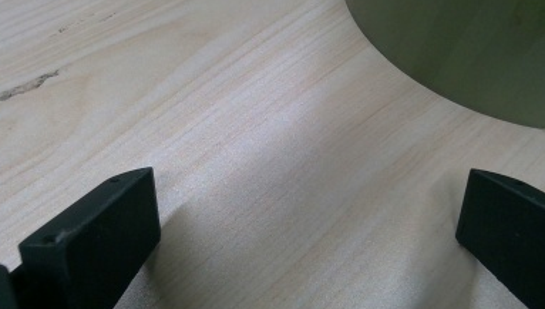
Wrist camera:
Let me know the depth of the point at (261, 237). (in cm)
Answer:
10
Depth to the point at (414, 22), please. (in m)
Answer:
0.11
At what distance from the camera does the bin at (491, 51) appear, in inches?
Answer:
4
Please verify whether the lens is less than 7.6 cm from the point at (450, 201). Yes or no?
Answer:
no
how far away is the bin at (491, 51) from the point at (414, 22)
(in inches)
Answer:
1
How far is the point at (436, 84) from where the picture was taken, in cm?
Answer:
12
